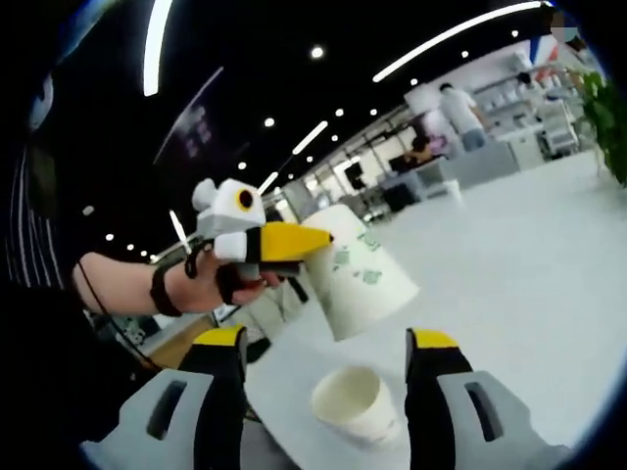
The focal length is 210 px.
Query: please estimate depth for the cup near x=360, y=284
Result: About 12.1 cm from the camera.
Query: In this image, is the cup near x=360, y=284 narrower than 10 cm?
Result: Yes.
